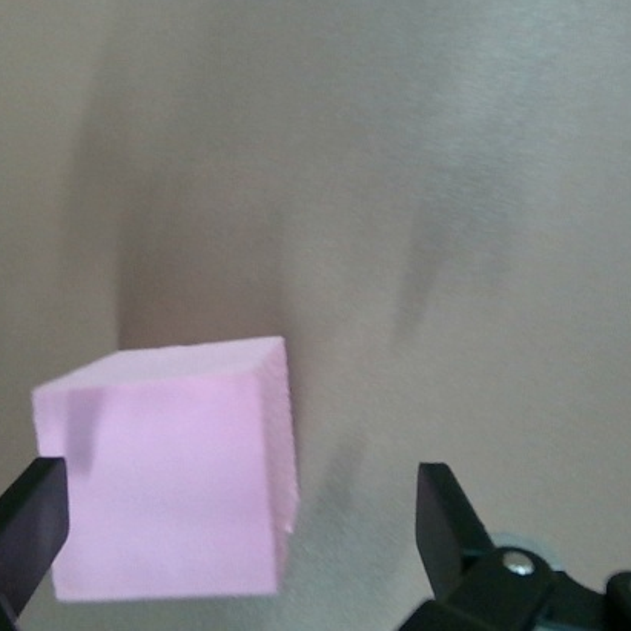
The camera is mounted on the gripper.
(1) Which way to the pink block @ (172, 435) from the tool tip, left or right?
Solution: Left
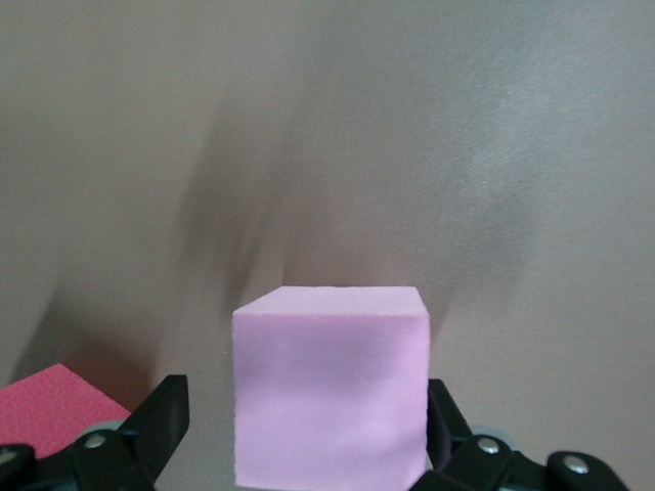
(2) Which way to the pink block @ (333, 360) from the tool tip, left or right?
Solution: Right
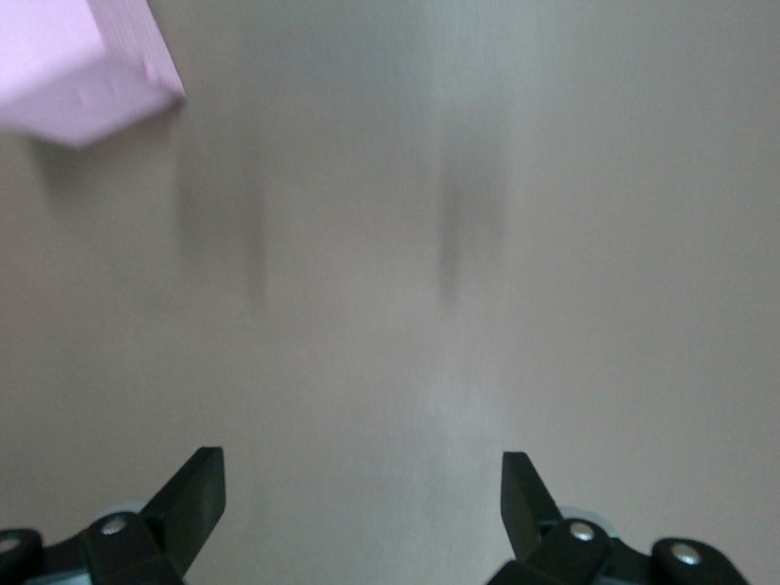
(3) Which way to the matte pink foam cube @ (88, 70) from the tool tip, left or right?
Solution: Left
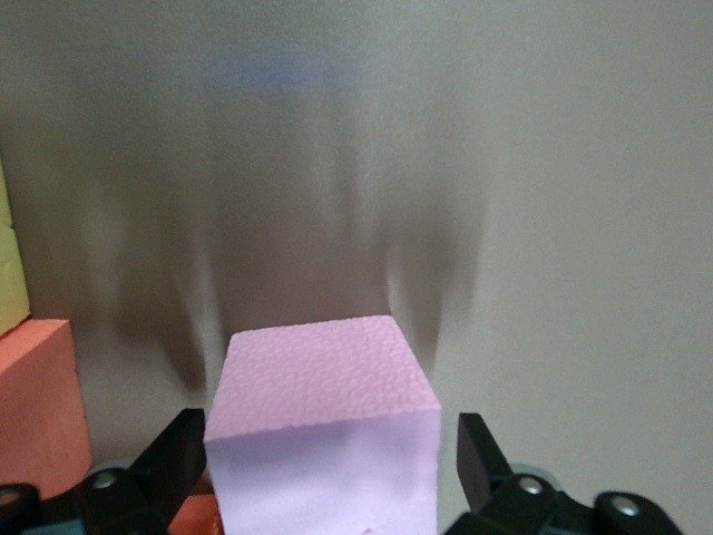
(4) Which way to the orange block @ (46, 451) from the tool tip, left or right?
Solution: Left
